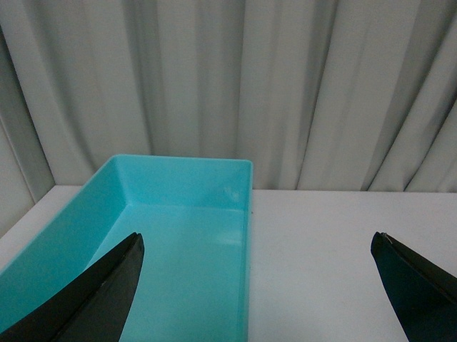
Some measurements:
(1) Left or right: where is the teal bin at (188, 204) relative to the jaws?
Solution: Left
(2) How far ahead of your fingertips is the teal bin, counting only the way the gripper faces? [cm]
Solution: 34.8 cm
